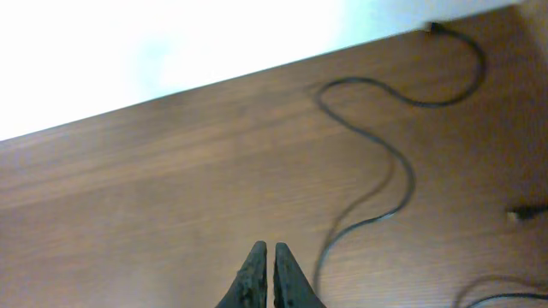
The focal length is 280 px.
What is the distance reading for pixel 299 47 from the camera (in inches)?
18.07

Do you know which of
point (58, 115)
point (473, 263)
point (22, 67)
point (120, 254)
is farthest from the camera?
point (58, 115)

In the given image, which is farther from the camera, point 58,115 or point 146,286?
point 58,115

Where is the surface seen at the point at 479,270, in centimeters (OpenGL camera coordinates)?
(27.2, -15.4, -36.0)

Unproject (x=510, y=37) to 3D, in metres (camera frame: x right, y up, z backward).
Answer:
(0.376, 0.183, -0.433)

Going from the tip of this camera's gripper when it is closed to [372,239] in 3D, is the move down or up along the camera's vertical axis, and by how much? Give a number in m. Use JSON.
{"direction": "down", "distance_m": 0.088}

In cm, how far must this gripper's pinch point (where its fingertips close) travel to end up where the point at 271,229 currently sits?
33.9

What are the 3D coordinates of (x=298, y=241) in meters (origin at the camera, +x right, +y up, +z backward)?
(0.040, -0.131, -0.412)

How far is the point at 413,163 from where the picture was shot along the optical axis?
410mm

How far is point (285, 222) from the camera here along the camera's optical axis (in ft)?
1.39

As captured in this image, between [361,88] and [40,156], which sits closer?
[361,88]

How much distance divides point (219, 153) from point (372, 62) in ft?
0.98

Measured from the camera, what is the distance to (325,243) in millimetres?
404

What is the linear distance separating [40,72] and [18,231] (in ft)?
1.01

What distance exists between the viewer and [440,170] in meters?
0.40

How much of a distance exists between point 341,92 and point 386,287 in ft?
0.98

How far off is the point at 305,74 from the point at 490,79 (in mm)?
284

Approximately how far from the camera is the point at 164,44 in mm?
398

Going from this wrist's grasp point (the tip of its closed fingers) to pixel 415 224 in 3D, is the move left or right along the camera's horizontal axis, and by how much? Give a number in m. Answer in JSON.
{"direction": "right", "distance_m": 0.203}

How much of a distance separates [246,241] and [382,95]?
31.7 centimetres

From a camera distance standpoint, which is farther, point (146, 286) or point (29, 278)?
point (29, 278)

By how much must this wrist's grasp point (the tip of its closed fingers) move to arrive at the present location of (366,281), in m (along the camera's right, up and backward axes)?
(0.132, -0.141, -0.286)

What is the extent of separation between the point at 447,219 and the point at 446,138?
0.12 metres

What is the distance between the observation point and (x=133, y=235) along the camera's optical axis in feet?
1.52

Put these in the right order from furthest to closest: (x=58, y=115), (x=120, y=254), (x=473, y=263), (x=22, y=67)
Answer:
(x=58, y=115) > (x=120, y=254) > (x=22, y=67) > (x=473, y=263)

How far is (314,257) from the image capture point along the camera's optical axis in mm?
401

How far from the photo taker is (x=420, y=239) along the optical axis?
0.38 m
